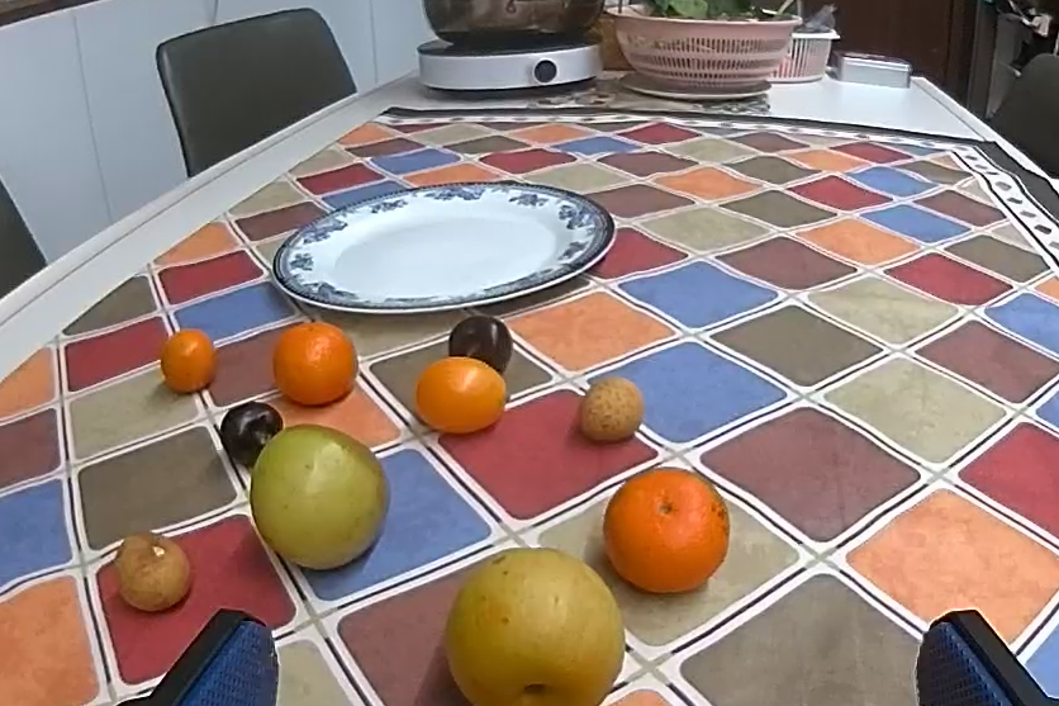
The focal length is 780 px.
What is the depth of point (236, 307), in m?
0.44
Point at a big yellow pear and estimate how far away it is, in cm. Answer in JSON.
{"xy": [532, 634], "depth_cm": 18.4}
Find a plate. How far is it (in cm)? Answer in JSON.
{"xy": [483, 240], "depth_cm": 50.5}
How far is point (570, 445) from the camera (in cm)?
32.0
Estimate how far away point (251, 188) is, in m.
0.65
